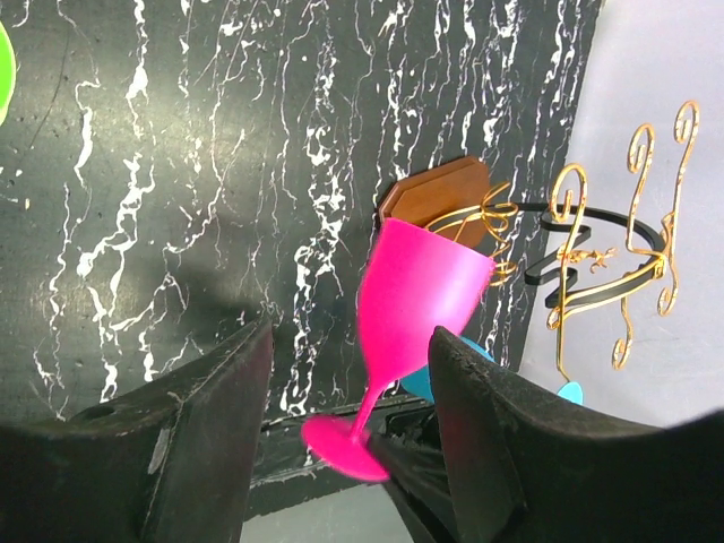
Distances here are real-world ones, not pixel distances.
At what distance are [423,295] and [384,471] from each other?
0.428 ft

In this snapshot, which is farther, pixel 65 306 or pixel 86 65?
pixel 65 306

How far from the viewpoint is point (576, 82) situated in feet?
2.53

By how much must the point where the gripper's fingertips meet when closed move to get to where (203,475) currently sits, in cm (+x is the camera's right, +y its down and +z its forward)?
(-2.7, 1.9, -6.6)

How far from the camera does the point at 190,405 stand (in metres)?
0.08

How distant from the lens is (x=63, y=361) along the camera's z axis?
386 millimetres

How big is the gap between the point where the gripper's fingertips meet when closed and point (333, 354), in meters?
0.43

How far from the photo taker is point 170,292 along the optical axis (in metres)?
0.43

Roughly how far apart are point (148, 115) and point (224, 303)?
19.3 centimetres

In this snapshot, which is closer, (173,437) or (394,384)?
(173,437)

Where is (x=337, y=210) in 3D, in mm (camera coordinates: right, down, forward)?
(-19, -75, 526)

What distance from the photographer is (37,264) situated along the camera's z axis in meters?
0.36

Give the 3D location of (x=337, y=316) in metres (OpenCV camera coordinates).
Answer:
(-0.020, 0.052, 0.561)

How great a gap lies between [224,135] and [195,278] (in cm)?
14.4

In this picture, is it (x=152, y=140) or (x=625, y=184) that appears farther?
(x=625, y=184)

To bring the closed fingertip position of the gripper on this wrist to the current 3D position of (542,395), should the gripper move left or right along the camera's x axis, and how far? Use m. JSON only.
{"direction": "right", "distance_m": 0.039}

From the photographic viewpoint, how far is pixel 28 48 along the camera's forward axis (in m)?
0.33

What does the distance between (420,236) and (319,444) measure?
0.16 meters

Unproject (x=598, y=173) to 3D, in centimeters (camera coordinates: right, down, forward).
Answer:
(44.7, -18.4, 80.1)

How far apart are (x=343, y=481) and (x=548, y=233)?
0.56m

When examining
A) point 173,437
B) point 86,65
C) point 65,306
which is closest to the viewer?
point 173,437

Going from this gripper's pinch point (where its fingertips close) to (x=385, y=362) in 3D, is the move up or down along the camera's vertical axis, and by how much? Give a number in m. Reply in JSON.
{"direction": "down", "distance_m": 0.041}

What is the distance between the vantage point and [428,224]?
0.59 m

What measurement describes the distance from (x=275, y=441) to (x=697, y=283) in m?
0.67

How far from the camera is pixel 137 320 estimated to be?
0.42m

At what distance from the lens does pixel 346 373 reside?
593 millimetres

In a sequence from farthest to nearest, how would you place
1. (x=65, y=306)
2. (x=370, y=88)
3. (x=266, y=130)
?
(x=370, y=88) → (x=266, y=130) → (x=65, y=306)
